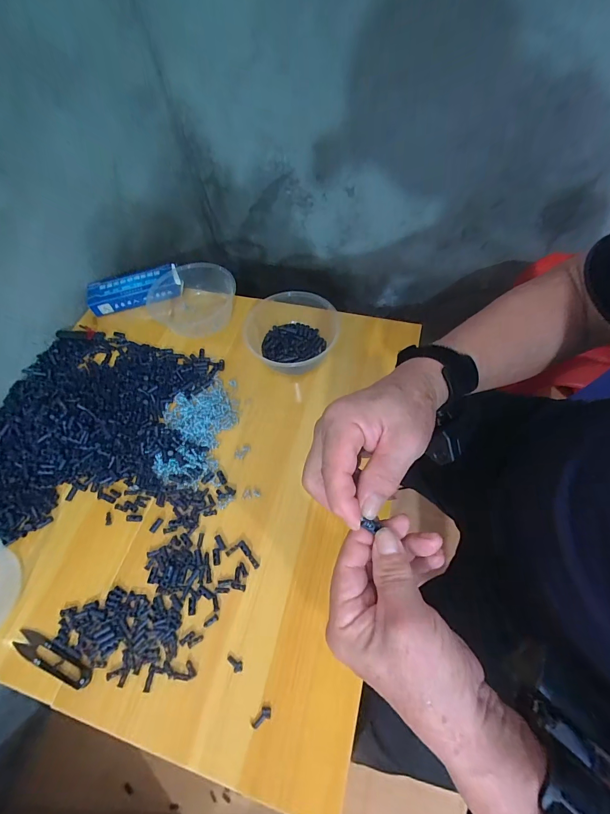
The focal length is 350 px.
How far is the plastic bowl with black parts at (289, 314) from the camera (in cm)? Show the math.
Opposite edges: (244, 331), (339, 331)
Real size ≈ 14.5 cm
Size in pixels = 339 - 244 = 95 px
Depth = focal length × real size / size in pixels = 350 × 14.5 / 95 = 53.4 cm
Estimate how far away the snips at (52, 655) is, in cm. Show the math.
Opposite edges: (19, 632), (91, 679)
Real size ≈ 9.1 cm
Size in pixels = √((91 - 19)² + (679 - 632)²) = 86 px
Depth = focal length × real size / size in pixels = 350 × 9.1 / 86 = 37.0 cm
